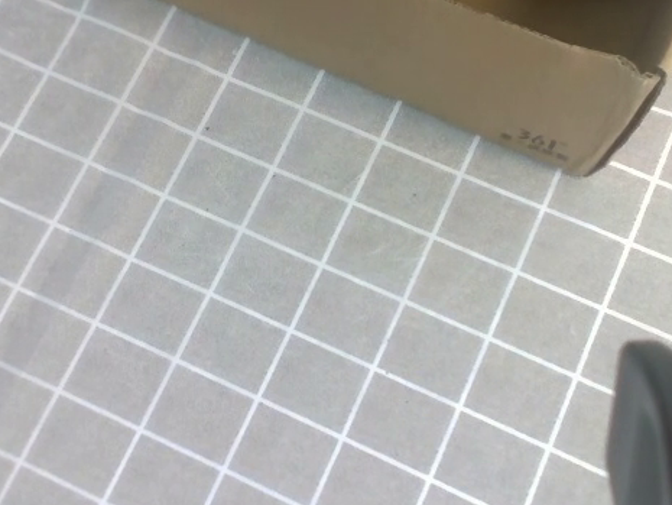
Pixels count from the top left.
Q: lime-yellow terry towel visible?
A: No
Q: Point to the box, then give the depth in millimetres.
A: <468, 58>, 399 millimeters
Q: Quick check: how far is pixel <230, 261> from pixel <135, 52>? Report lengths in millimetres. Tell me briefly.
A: 138 millimeters
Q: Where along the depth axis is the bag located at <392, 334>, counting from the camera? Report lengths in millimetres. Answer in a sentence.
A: I can't tell, because I don't see any bag.
